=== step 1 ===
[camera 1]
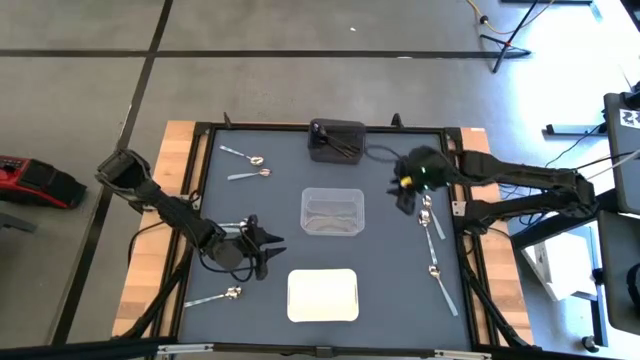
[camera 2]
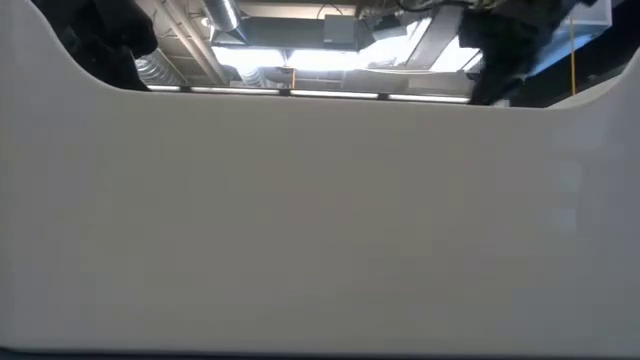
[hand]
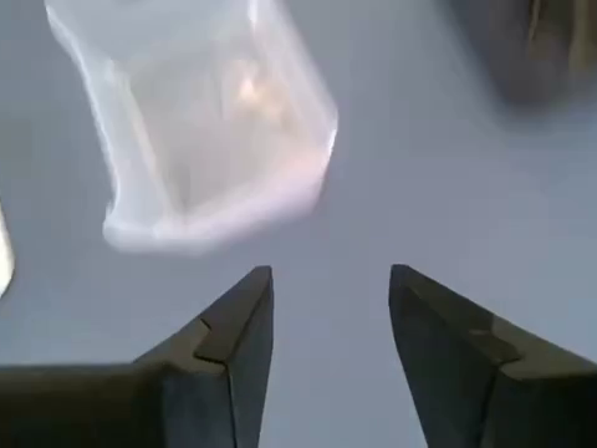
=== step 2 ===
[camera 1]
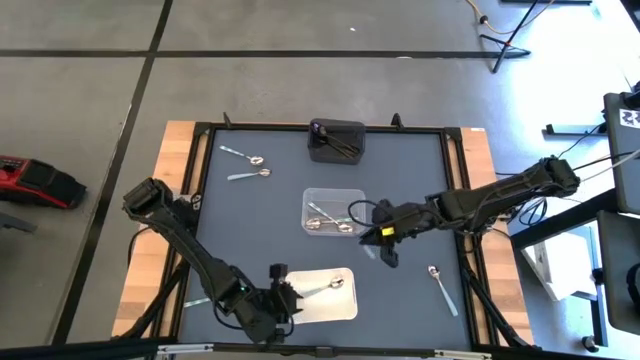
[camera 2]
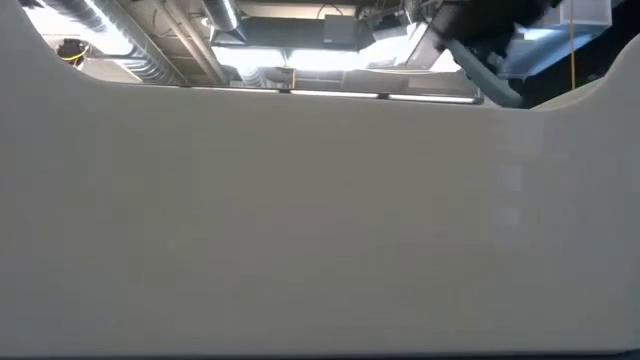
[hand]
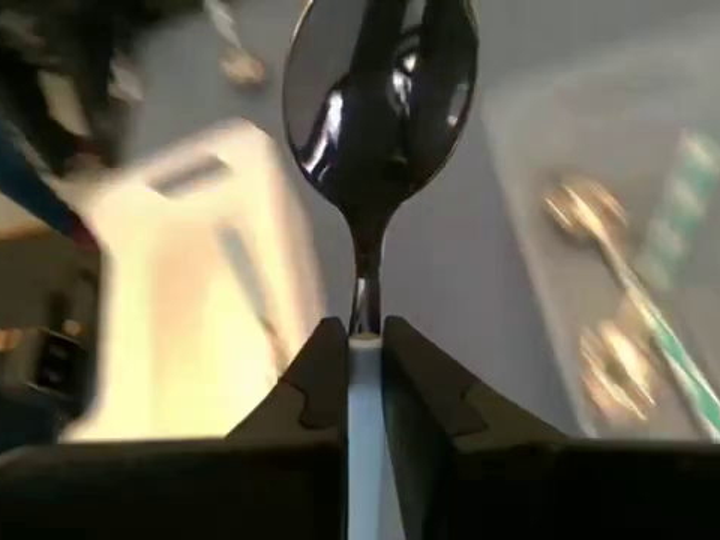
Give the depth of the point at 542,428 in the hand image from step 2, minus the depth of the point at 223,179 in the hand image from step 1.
-24.4 centimetres.
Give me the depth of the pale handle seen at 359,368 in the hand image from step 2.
About 9.5 centimetres.
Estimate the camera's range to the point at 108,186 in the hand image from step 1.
About 32.0 centimetres.
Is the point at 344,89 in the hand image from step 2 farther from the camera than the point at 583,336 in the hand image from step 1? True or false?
False.
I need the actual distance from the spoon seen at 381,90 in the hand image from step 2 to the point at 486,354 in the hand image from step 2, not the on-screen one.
About 21.6 centimetres.
